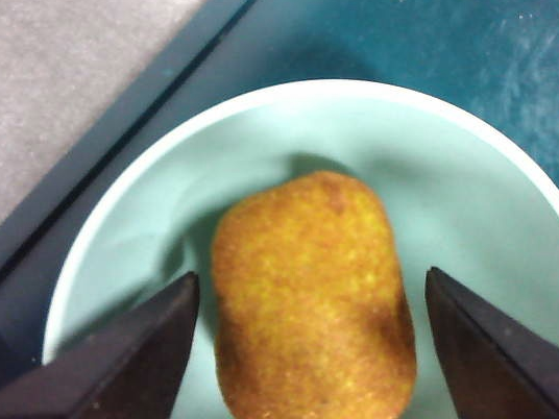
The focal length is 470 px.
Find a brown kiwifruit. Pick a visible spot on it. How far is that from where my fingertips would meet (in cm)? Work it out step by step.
Where the fingertips would meet: pixel (318, 283), depth ≈ 12.3 cm
Brown kiwifruit: pixel (312, 295), depth ≈ 10.7 cm
Ahead = object depth - fingertip depth = 10.7 - 12.3 = -1.6 cm
Right of the fingertips ≈ -0.1 cm
Down from the fingertips ≈ -0.1 cm
Distance = √(ahead² + right² + down²) = √((-1.6)² + (-0.1)² + (-0.1)²) = 1.6 cm
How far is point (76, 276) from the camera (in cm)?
10.3
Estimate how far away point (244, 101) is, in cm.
10.4
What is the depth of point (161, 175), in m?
0.11
